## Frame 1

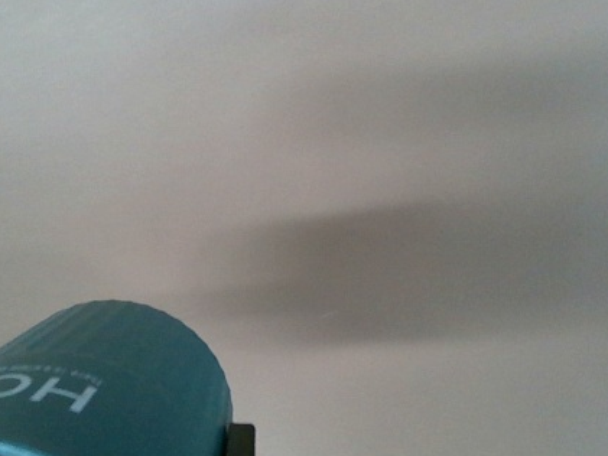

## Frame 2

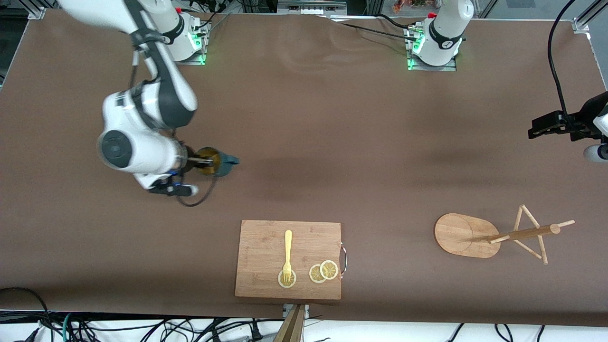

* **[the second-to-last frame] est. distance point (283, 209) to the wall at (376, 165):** 5.5 cm.
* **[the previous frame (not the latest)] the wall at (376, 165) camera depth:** 30.1 cm.
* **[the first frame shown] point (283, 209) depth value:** 31.1 cm.
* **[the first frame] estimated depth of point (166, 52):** 28.1 cm.
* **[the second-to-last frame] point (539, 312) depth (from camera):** 33.1 cm.
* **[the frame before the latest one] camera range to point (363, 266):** 32.2 cm.
